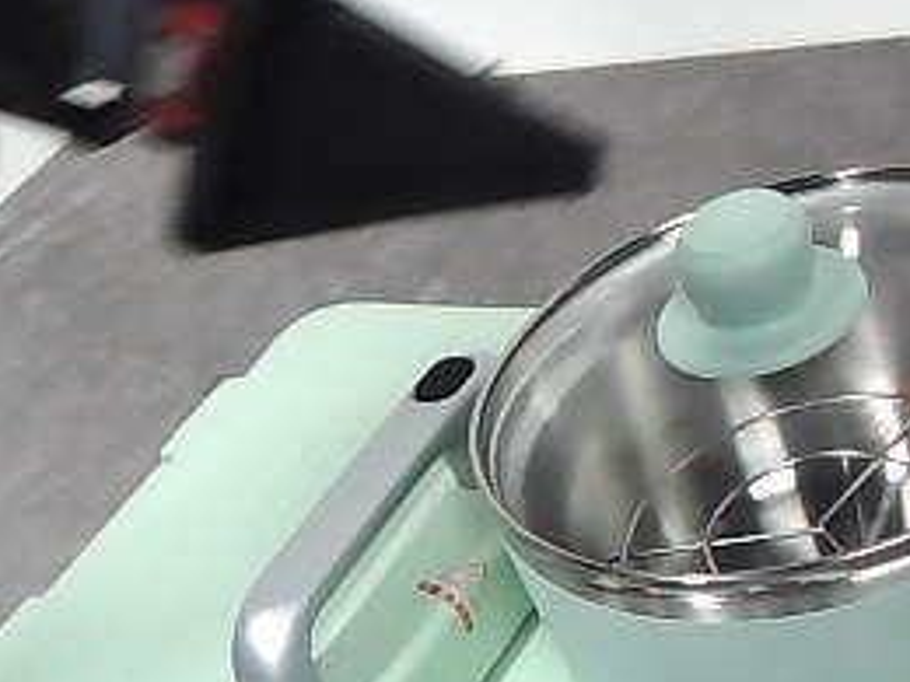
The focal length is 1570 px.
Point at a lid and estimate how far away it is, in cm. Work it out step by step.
Location: (838, 375)
Edge pixels: (739, 195), (872, 582)
Size in the image = √((872 - 739)² + (582 - 195)²) = 409 px
Real size ≈ 9.8 cm
Depth = focal length · real size / size in the image = 1570 · 9.8 / 409 = 37.6 cm
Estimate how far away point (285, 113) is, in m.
0.332
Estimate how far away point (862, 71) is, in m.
0.757
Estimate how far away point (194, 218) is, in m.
0.344
